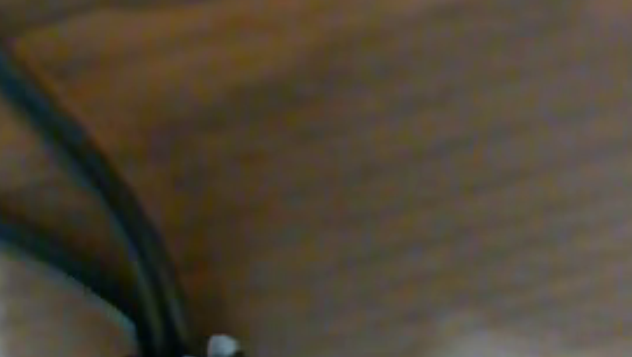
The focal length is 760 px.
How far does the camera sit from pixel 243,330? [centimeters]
9.6

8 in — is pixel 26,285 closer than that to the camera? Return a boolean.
True

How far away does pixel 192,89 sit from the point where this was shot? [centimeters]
8.7

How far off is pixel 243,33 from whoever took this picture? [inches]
3.4

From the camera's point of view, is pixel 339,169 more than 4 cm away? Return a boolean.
True

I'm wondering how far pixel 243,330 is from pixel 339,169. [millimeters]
24

